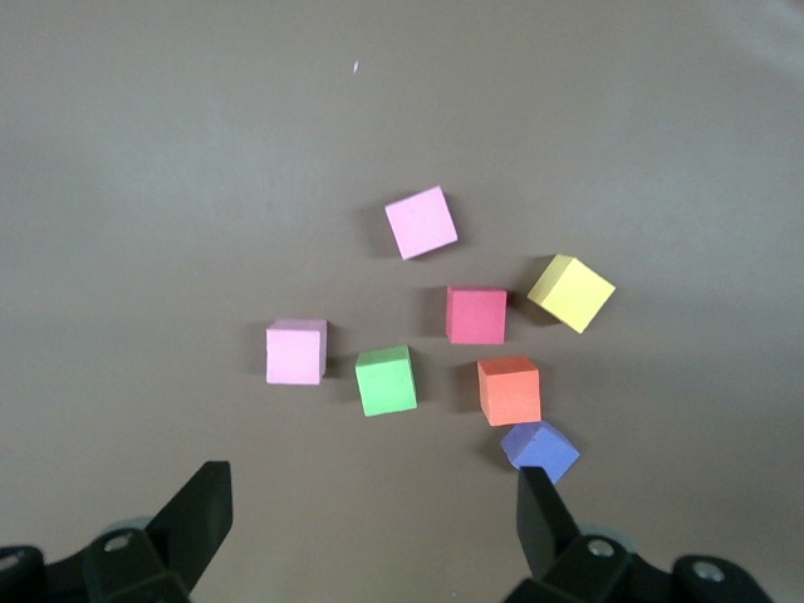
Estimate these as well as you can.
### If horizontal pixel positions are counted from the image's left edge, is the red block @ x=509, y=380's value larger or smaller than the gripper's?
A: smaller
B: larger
B: larger

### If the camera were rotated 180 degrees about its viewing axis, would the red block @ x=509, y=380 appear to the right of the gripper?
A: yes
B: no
B: no

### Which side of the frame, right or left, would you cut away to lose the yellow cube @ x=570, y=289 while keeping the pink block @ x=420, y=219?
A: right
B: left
A: right

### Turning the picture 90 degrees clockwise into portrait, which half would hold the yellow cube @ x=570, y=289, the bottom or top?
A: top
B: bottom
B: bottom

